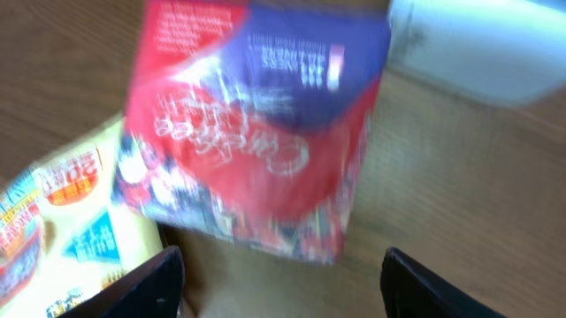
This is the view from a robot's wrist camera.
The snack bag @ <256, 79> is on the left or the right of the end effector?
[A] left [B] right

[A] left

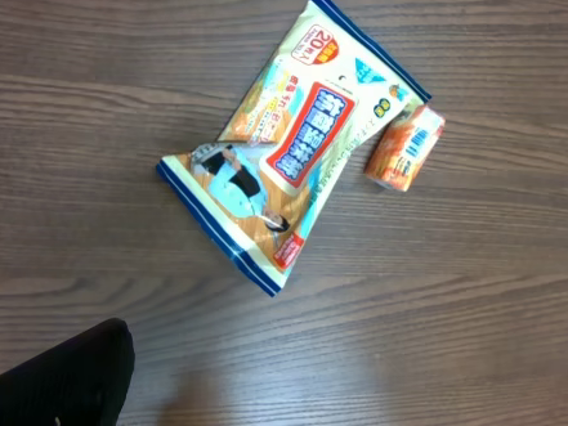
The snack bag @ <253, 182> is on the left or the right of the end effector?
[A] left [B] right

[A] left

